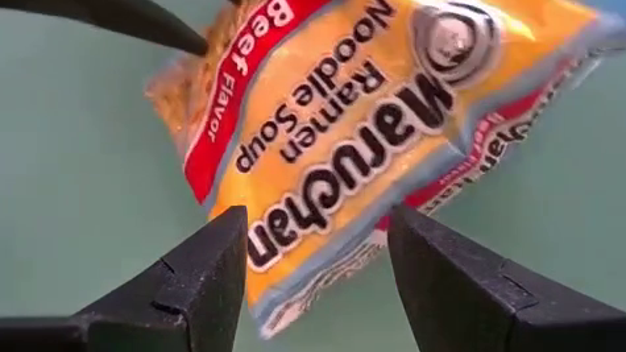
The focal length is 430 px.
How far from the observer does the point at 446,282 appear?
8.3cm

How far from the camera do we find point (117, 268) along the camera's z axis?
207mm

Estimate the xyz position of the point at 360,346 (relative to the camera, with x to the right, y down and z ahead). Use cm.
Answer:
(1.6, 5.9, 15.6)

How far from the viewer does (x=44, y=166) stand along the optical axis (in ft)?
0.76

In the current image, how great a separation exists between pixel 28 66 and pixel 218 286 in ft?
0.77

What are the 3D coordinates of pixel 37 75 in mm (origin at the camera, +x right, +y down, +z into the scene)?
(-156, -57, 234)

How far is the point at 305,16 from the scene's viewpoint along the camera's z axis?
0.12 meters

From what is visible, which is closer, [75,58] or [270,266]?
[270,266]

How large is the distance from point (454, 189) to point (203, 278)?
2.59 inches

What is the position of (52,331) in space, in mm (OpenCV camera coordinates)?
(-22, 13, 36)

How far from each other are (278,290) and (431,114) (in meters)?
0.06

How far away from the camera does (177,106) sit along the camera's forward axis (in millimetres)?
159

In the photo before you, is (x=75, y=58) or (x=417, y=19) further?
(x=75, y=58)

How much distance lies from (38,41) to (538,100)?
0.830 feet

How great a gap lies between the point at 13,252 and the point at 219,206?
0.18m

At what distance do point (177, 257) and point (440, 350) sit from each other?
5.3 cm

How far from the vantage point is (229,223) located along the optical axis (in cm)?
9.5

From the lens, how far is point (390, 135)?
4.17 inches

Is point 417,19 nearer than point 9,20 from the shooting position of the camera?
Yes

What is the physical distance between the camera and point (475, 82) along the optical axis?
95mm

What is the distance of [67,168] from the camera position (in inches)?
8.74

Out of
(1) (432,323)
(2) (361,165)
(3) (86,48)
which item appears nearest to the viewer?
(1) (432,323)

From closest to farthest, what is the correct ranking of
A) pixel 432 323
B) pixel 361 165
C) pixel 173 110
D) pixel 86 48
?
pixel 432 323 < pixel 361 165 < pixel 173 110 < pixel 86 48
